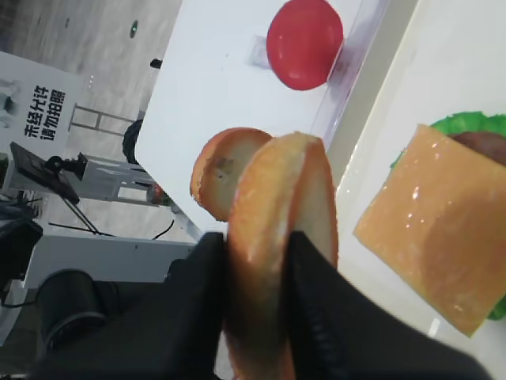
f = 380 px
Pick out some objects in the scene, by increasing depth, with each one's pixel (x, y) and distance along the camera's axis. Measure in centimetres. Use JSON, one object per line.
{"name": "cheese slice", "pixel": [438, 219], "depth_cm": 21.8}
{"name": "green lettuce", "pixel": [459, 123], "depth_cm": 25.0}
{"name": "white tray", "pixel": [451, 58], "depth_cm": 28.9}
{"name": "red round object", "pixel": [304, 39], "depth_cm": 33.5}
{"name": "white tray", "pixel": [209, 82], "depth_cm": 56.1}
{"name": "black monitor", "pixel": [27, 163], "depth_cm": 105.1}
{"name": "white sign", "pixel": [38, 102], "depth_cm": 237.3}

